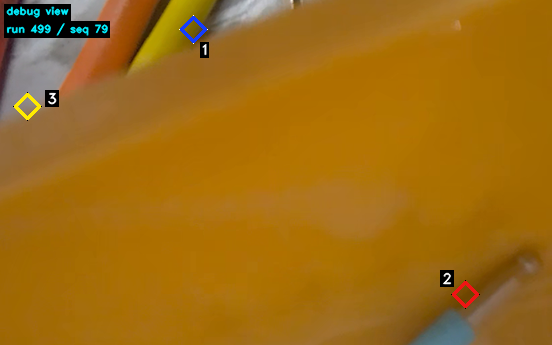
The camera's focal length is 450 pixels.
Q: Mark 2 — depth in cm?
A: 8.3 centimeters
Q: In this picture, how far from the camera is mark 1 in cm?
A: 11.2 centimeters
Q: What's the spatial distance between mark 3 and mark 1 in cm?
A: 4.6 centimeters
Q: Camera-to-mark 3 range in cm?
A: 11.8 centimeters
